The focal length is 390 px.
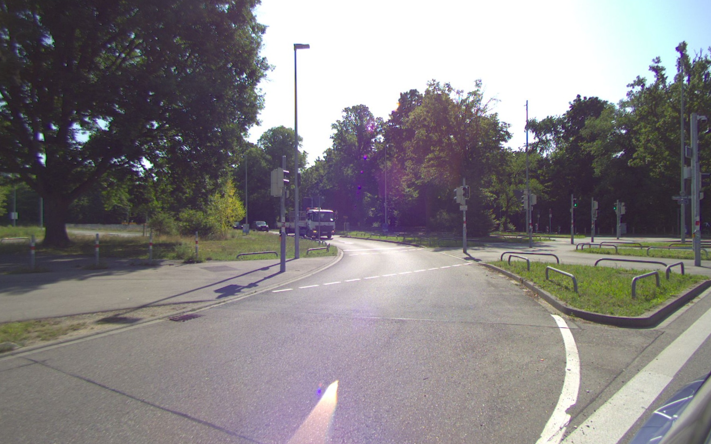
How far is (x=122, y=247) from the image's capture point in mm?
19534

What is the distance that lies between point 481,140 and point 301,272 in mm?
29859

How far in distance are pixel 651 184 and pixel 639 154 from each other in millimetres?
7748

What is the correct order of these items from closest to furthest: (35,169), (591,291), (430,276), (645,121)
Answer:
(591,291), (430,276), (35,169), (645,121)

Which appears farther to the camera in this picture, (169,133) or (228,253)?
(169,133)

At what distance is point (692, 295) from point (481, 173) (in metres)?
28.9

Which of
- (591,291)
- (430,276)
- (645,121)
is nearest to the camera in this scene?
(591,291)

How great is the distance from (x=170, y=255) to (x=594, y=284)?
14036 mm

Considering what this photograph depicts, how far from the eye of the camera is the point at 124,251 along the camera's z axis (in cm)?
1794

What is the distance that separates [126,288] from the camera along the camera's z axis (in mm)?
8618

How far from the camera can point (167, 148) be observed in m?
25.1

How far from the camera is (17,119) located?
20.0m

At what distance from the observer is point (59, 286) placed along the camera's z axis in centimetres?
868

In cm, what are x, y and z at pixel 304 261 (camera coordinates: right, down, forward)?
(-195, 144, 1495)

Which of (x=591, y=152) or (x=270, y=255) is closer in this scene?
(x=270, y=255)

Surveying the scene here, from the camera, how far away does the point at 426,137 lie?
118 feet

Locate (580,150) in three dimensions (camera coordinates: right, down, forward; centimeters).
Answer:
(3531, -1086, 6216)

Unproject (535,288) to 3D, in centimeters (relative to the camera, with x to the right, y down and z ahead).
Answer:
(391, 139, 862)

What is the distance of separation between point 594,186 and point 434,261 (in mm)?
59807

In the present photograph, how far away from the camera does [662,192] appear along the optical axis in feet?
165

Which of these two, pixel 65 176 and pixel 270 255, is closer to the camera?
pixel 270 255

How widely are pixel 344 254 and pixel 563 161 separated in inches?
1995

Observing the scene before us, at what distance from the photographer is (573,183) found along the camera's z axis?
6411 centimetres
